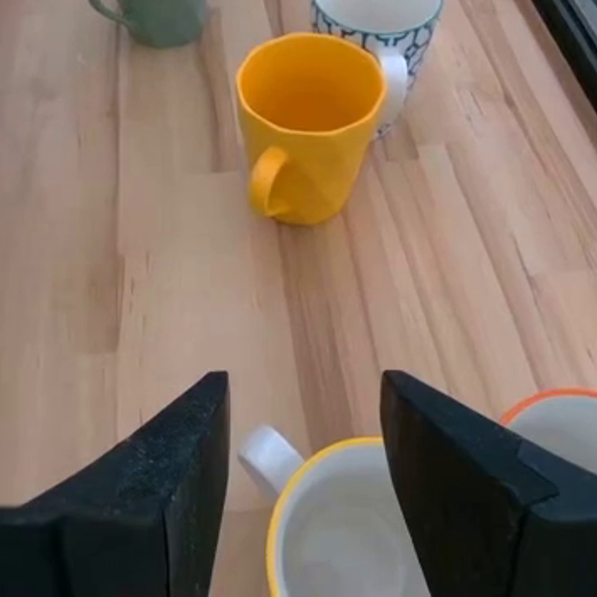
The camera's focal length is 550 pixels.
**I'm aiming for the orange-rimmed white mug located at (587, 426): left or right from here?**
Right

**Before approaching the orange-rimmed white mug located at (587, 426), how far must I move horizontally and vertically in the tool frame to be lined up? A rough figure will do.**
0.13 m to the right, 0.08 m down

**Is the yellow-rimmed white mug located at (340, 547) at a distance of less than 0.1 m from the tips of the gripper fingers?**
No

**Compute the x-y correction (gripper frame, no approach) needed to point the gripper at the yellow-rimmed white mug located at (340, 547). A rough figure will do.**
0.02 m to the right, 0.15 m down

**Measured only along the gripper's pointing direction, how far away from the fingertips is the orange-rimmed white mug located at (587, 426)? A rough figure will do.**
0.10 m

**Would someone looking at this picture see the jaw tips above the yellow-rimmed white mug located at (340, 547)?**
Yes

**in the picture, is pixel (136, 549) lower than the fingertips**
Yes

